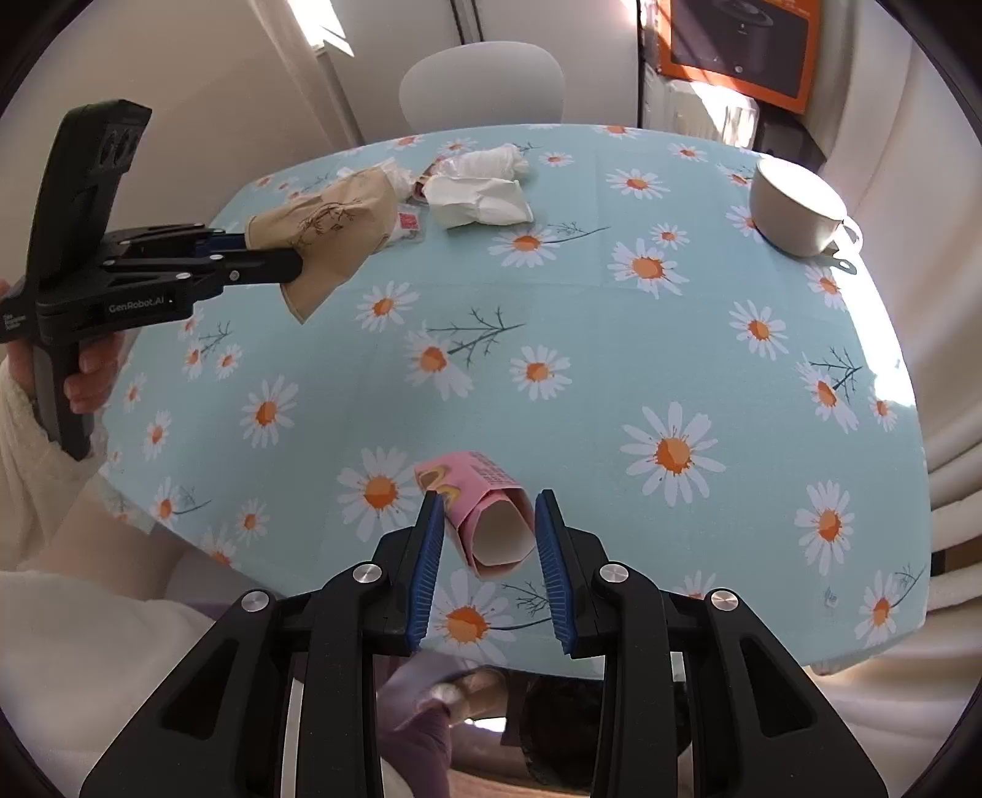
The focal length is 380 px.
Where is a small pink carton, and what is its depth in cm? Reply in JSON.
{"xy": [489, 511], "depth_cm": 12.7}
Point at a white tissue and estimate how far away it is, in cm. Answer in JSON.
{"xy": [458, 201], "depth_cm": 29.1}
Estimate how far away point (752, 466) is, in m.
0.192
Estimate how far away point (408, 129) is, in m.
1.087
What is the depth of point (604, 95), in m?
0.841
